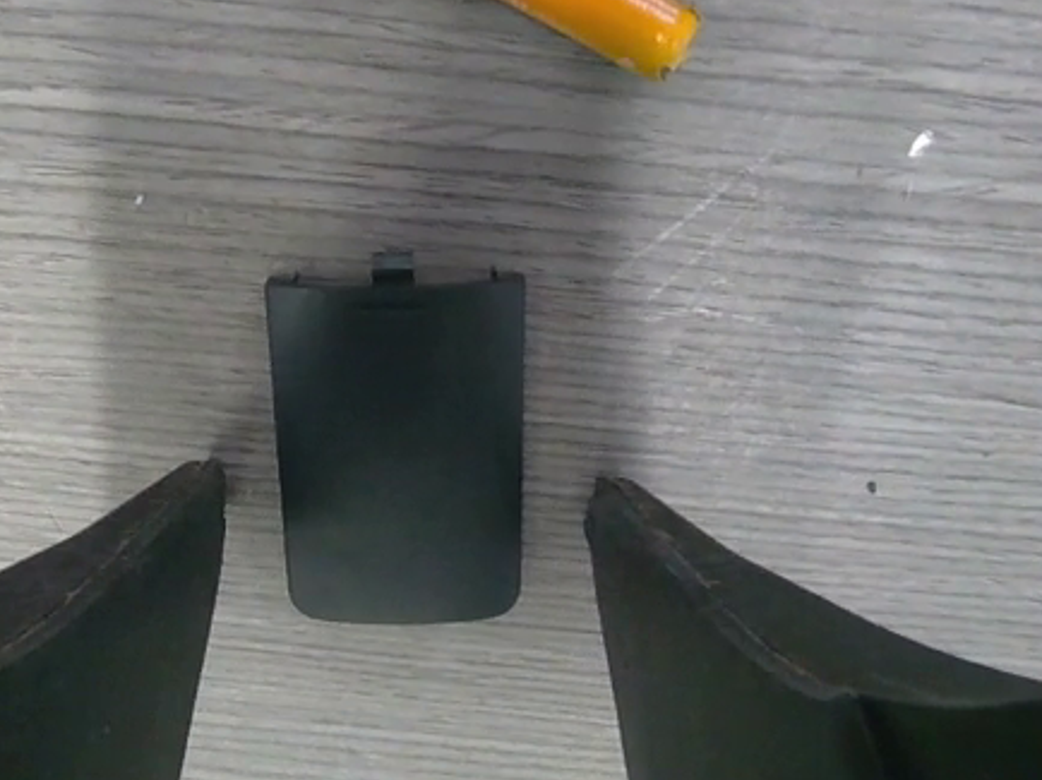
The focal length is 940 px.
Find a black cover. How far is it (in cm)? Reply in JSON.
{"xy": [399, 373], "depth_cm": 13.8}
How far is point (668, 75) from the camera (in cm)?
13.0
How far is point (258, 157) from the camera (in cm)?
13.5
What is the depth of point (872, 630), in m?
0.086
